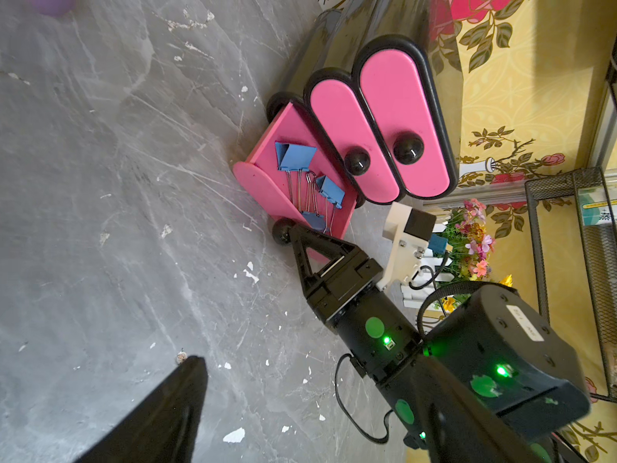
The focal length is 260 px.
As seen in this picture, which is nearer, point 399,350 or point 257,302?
point 399,350

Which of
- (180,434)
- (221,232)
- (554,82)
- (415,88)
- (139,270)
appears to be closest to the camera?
(180,434)

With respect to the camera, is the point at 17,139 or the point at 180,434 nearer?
the point at 180,434

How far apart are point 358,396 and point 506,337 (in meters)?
0.380

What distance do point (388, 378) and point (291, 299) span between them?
0.523 ft

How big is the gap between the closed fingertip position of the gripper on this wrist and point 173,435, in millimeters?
45

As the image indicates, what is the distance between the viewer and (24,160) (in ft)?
0.514

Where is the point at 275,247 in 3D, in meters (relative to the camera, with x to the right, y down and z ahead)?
(-0.041, 0.018, 0.320)

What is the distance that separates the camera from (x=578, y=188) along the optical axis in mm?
581

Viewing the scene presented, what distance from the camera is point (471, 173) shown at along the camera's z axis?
74.9 centimetres

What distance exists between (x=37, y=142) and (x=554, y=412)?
0.347 m

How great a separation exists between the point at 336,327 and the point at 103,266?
0.190 metres

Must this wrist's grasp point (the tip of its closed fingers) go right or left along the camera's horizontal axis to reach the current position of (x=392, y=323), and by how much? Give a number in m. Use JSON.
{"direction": "right", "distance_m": 0.070}

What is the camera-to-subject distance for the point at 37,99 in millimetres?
161

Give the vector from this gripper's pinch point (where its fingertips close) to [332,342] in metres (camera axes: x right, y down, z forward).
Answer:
(0.037, 0.112, 0.308)

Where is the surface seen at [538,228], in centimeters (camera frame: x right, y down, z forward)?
(58.5, -0.7, 66.3)

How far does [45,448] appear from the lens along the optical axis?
0.160 m

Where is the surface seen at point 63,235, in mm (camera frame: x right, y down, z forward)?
(-162, 2, 169)

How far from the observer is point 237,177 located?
271 millimetres

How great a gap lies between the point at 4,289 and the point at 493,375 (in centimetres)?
29.0

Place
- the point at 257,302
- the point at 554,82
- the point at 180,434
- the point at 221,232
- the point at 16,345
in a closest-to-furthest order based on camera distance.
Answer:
the point at 180,434, the point at 16,345, the point at 221,232, the point at 257,302, the point at 554,82

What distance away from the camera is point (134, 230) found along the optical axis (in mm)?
201

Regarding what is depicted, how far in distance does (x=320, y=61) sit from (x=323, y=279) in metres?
0.208

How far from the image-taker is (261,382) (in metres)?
0.294

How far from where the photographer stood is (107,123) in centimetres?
19.0

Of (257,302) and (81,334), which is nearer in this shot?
(81,334)

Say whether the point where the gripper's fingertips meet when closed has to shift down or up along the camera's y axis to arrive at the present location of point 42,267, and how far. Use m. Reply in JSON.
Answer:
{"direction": "up", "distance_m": 0.027}
